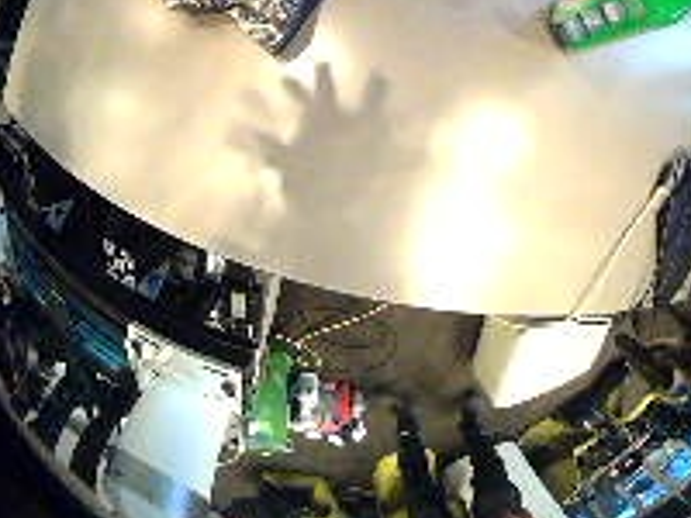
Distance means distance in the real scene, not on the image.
[request] How much distance lies between the spot at [198, 136] and the spot at [633, 215], point to point?
[reply] 59.5 cm
[request] When you look at this photo, can you tell me which of the two, the spot at [374, 46] or the spot at [361, 271], is positioned farther away from the camera that took it?
[reply] The spot at [361, 271]
[request] If you stretched a string from the spot at [361, 271] straight to the spot at [374, 46], how long would it be?
[reply] 21.5 cm
